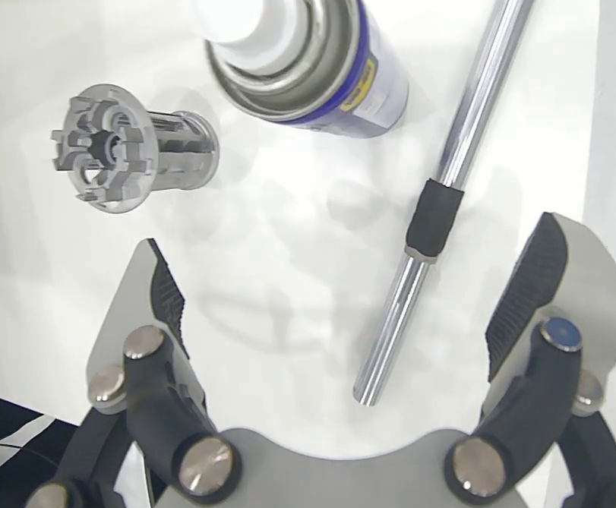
Okay, the point at [548, 247] versus the point at [179, 74]: which one's closer to the camera?
Answer:
point at [548, 247]
Is the point at [345, 72] more in the foreground than the point at [396, 179]? (Y/N)
Answer:
Y
So which is further, the point at [61, 298] or the point at [294, 373]?
Answer:
point at [61, 298]
I want to know how far the point at [588, 286] is from the camera. (in mm) No need to be exact. Number only.
Answer:
76
Tell me the distance between the point at [548, 247] and the point at [61, 298]. (in mm) No need to be exact. Number only.
Answer:
330
